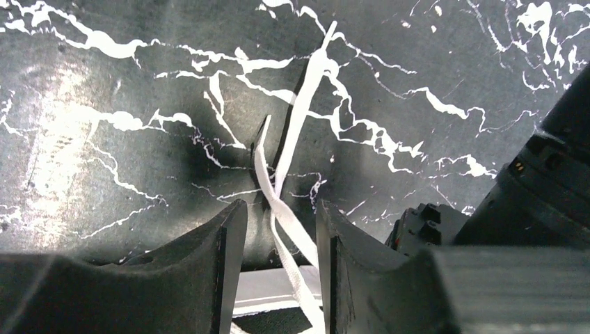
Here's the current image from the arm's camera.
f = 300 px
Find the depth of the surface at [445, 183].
roughly 24.0cm
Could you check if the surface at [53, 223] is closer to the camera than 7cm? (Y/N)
N
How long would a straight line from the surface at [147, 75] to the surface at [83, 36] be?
roughly 2.9cm
